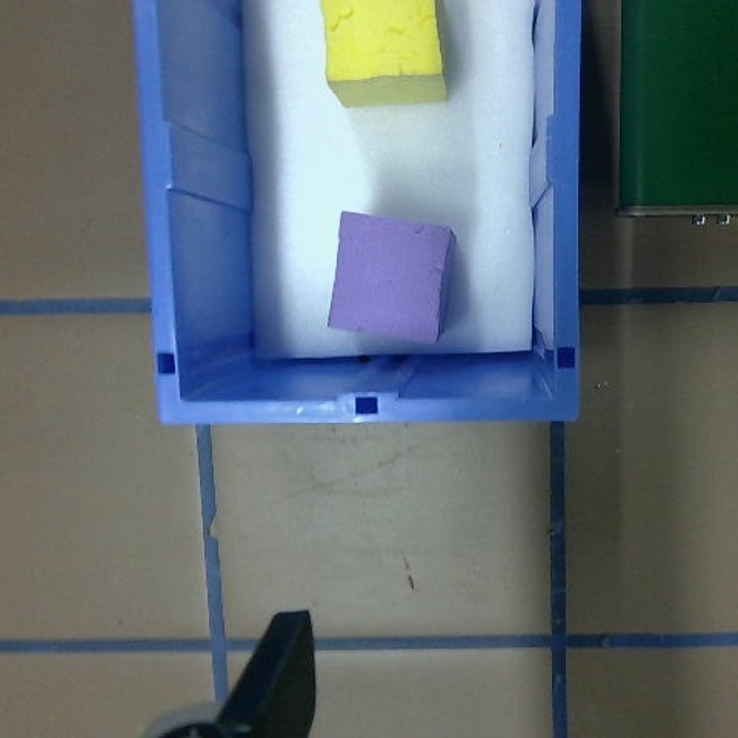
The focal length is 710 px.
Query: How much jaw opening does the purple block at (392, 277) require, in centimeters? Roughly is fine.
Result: 6 centimeters
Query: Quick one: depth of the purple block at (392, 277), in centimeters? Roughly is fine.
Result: Roughly 38 centimeters.
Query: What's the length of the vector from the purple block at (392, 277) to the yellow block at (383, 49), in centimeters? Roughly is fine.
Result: approx 12 centimeters
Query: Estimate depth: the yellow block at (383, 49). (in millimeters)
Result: I'd say 364 millimeters.
